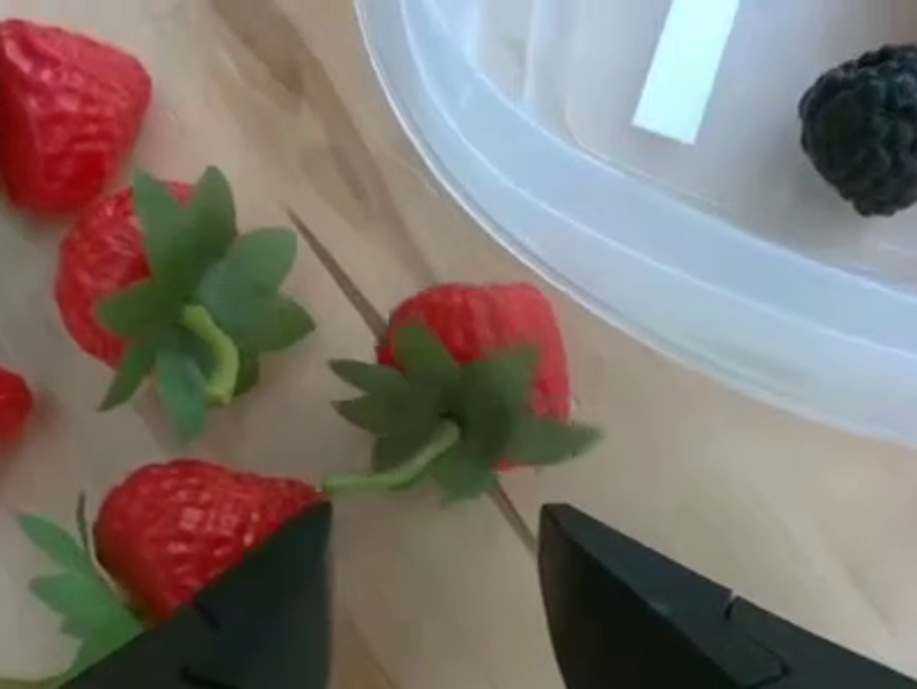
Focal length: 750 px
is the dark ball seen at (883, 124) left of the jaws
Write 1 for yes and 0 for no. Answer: 0
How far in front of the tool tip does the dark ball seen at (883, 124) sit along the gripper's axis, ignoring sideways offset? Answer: It's 0.03 meters.
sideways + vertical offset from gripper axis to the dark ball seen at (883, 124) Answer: Go 0.07 meters right and 0.06 meters up.
